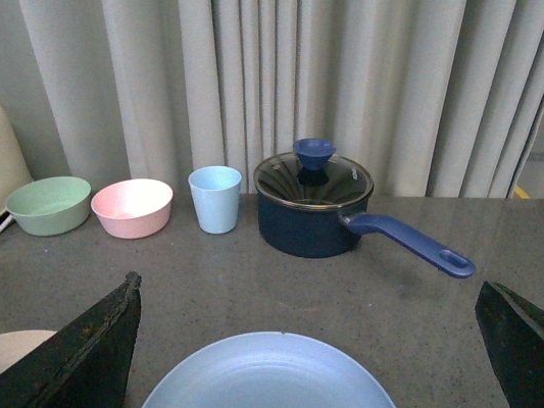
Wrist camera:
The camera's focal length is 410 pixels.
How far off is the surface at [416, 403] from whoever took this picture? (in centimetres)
37.4 cm.

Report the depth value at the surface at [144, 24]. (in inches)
22.5 in.

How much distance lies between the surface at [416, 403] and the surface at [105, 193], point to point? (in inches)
20.2 in.

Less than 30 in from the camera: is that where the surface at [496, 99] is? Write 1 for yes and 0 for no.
1

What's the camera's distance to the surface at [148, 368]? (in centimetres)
40.6 cm.

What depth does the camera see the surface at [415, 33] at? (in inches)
23.6 in.

